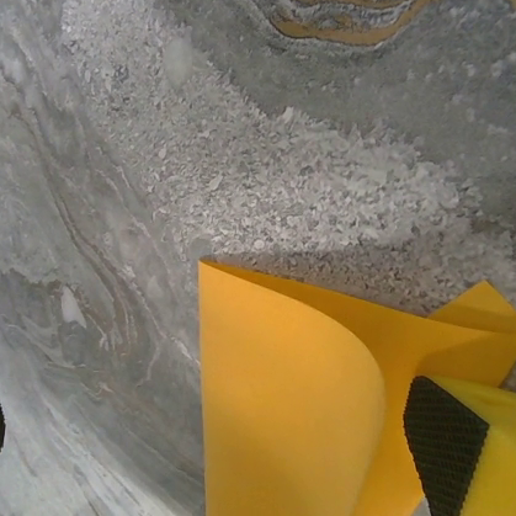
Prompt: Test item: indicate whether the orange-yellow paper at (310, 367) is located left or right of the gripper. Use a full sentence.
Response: Relative to my fingers, the orange-yellow paper at (310, 367) is on my right.

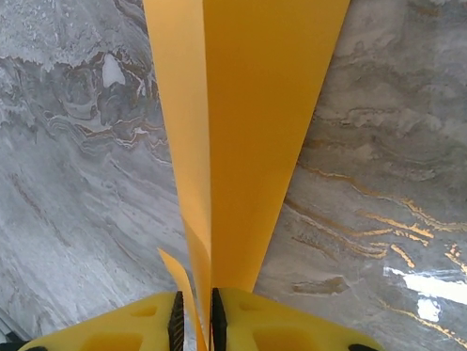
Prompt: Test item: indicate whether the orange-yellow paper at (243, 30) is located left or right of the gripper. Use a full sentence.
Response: Relative to my fingers, the orange-yellow paper at (243, 30) is on my right.

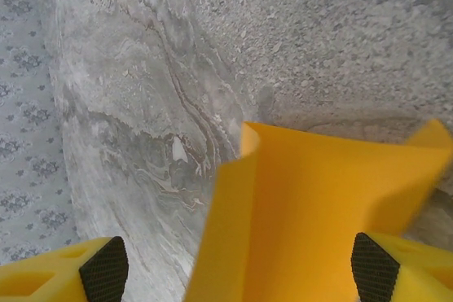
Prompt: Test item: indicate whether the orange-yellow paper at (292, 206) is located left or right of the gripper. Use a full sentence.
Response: Relative to my fingers, the orange-yellow paper at (292, 206) is on my right.

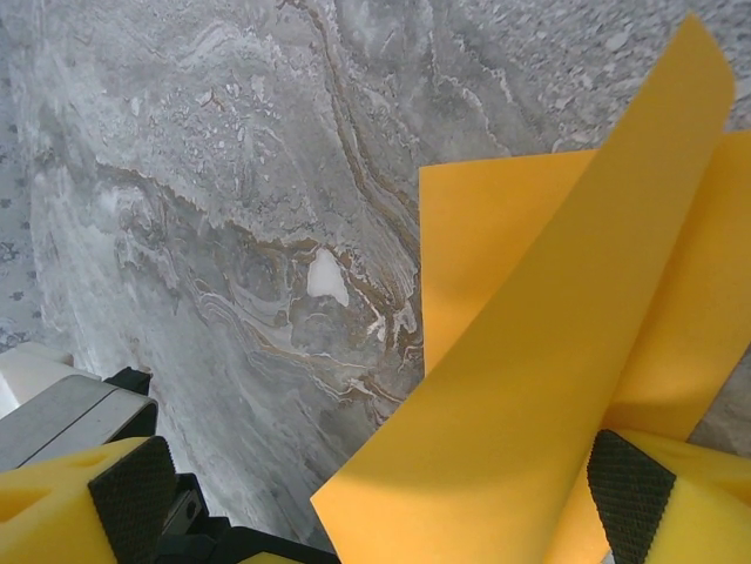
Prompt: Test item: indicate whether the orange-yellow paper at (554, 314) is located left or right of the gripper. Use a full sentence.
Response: Relative to my fingers, the orange-yellow paper at (554, 314) is on my right.

